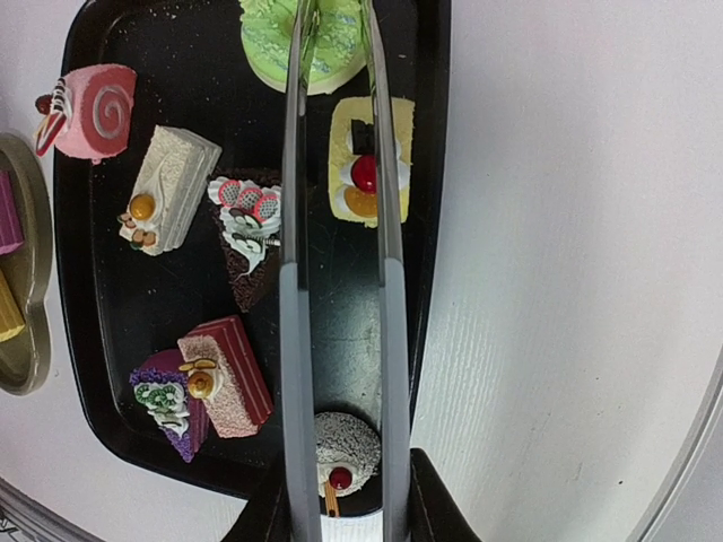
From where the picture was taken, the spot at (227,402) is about 20.0 centimetres away.
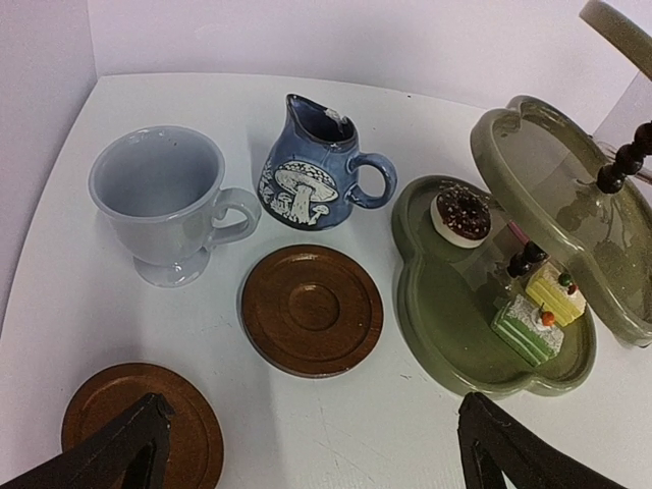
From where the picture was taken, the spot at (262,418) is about 21.1 centimetres away.
